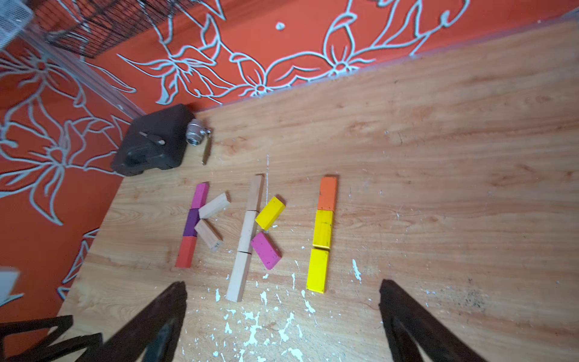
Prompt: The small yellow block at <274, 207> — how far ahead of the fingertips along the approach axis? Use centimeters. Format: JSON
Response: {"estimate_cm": 27}

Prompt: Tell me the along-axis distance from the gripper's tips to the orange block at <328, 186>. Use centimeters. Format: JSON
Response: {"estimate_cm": 27}

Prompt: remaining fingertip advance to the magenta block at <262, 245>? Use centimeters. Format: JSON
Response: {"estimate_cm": 22}

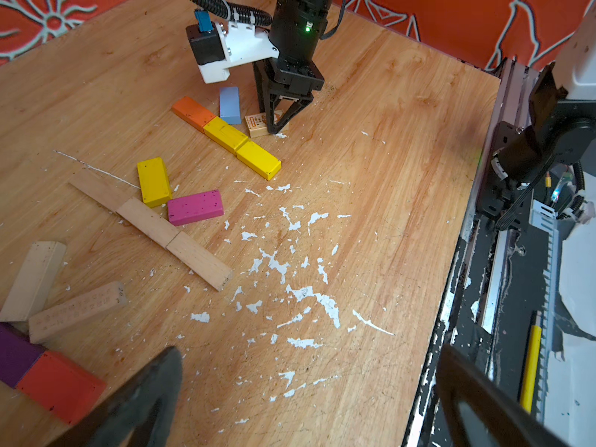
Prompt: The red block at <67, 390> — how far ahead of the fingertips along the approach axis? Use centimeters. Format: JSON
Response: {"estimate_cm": 7}

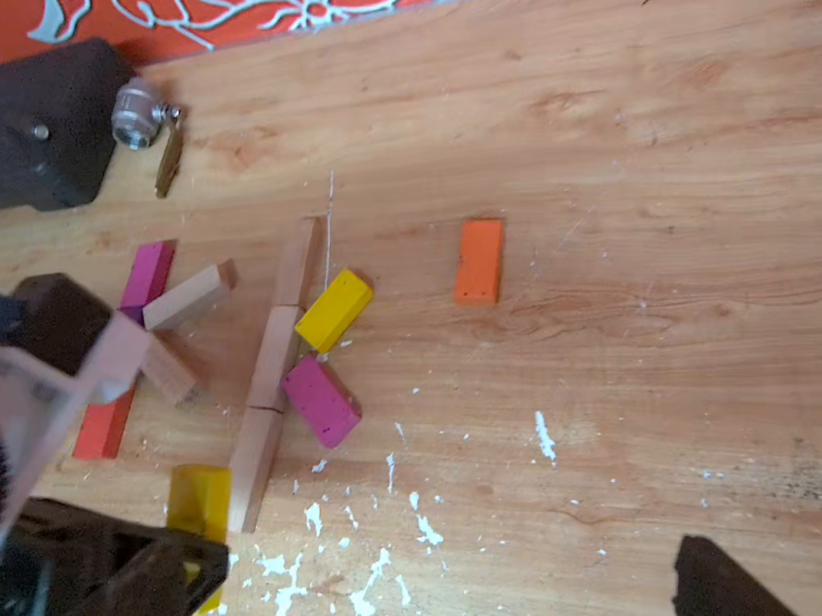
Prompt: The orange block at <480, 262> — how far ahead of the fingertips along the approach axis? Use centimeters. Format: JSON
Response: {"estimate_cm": 28}

